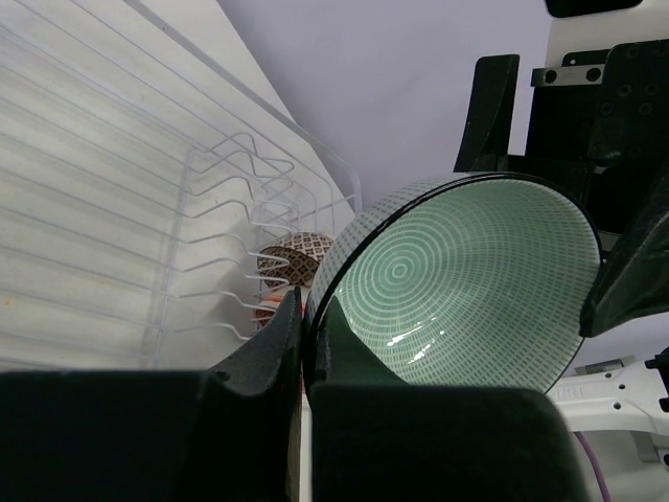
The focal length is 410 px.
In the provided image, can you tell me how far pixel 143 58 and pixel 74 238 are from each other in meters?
0.25

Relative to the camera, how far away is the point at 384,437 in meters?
0.03

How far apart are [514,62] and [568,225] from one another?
0.356ft

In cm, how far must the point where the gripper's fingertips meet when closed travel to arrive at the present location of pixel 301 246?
26.3

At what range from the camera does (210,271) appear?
17.74 inches

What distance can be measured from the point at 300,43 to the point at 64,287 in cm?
51.7

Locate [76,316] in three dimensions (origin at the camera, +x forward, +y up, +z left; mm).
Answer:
(330, -51, 209)

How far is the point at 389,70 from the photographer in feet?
2.08

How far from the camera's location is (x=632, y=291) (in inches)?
5.76

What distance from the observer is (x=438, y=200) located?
5.68 inches

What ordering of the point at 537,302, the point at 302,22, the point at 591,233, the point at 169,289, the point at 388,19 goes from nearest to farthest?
the point at 591,233
the point at 537,302
the point at 169,289
the point at 388,19
the point at 302,22

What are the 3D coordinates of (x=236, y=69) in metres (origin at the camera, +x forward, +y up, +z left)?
(0.610, 0.276, 0.144)

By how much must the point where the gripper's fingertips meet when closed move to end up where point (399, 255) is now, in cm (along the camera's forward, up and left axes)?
(1.3, 1.7, -3.2)

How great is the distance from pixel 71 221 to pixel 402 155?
0.51m

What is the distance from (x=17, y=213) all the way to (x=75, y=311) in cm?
8.9

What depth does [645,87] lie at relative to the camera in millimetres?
174

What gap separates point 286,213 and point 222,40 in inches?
11.00

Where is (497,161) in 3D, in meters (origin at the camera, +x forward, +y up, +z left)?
(0.212, 0.048, -0.085)

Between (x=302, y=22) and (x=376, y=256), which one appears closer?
(x=376, y=256)

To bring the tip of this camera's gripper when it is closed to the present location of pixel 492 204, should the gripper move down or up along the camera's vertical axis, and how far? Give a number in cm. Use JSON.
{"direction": "up", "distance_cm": 3.5}

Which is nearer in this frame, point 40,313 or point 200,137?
point 40,313

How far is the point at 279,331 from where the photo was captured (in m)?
0.10

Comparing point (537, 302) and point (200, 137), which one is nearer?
point (537, 302)

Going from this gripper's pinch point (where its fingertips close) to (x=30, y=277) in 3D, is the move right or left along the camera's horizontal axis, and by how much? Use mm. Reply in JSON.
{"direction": "left", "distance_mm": 228}

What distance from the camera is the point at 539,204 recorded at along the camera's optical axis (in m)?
0.13

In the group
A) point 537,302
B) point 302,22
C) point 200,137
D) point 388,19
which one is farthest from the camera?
point 302,22

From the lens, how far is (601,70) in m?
0.19
